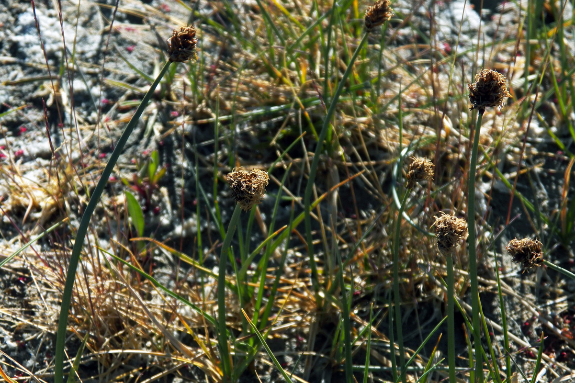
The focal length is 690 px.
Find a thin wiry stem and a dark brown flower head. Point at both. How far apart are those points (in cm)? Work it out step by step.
Thin wiry stem: at (315, 166), depth ≈ 26.1 cm
Dark brown flower head: at (488, 90), depth ≈ 21.6 cm
Gap across the image ≈ 5.7 cm
Depth gap = 26.1 - 21.6 = 4.5 cm
Straight-line distance = √(gap across the image² + depth gap²) = √(5.7² + 4.5²) = 7.3 cm
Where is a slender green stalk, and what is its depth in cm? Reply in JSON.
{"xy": [472, 247], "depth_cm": 22.4}
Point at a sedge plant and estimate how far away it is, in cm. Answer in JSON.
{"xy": [480, 99], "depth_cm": 21.8}
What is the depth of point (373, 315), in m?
0.34
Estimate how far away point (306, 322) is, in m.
0.33
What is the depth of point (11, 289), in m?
0.34
